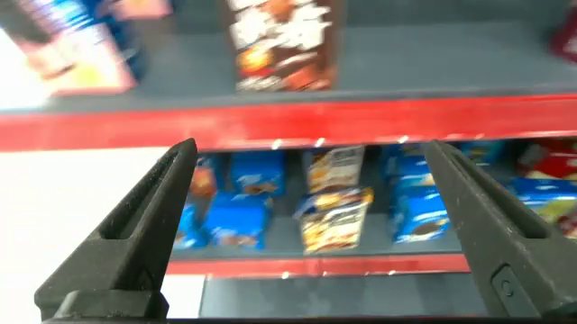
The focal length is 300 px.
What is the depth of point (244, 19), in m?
0.19
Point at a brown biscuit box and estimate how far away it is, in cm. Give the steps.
Location: (281, 30)
Endpoints: (232, 45), (334, 45)
Span in the image = 334 - 232 = 102 px
Real span ≈ 7.2 cm
Distance = focal length × real span / span in the image = 300 × 7.2 / 102 = 21.2 cm
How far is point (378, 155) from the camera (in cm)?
69.2
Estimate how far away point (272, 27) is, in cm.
19.3
